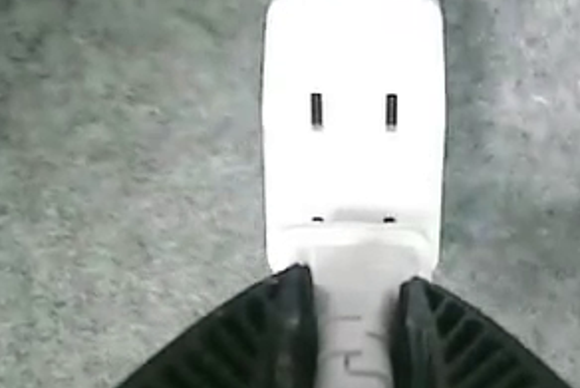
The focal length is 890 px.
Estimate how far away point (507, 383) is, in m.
0.107
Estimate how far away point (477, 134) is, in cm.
16.5
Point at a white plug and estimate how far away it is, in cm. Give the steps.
Position in the image: (354, 38)
Endpoints: (265, 175), (441, 175)
Span in pixels = 441 - 265 = 176 px
Real span ≈ 2.8 cm
Depth = focal length × real span / span in pixels = 890 × 2.8 / 176 = 14.2 cm
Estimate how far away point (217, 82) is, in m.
0.161
